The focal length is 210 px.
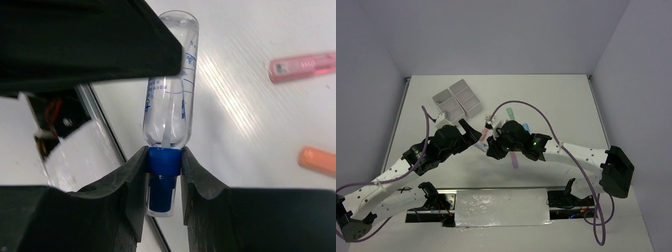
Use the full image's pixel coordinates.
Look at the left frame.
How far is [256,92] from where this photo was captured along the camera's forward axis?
0.269 metres

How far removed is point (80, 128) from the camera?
35.0 centimetres

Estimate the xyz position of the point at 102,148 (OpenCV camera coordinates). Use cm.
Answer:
(-11.3, 3.9, 33.2)

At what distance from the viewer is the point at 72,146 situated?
1.160ft

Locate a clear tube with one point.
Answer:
(169,100)

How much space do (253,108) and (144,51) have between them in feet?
0.745

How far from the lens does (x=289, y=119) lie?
253 millimetres

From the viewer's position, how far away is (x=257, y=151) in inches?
10.27

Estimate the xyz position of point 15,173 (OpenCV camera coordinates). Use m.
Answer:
(-0.308, 0.097, 0.398)

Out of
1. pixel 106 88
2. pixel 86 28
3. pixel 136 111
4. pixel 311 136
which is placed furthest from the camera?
pixel 106 88

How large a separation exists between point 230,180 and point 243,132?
0.065 metres

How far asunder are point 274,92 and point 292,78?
2.6 cm

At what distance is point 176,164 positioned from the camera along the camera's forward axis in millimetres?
121

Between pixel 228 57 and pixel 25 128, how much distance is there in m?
0.399

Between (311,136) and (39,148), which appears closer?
(311,136)

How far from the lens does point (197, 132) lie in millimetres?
289

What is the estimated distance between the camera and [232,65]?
283 mm

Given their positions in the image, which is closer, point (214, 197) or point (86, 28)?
point (214, 197)
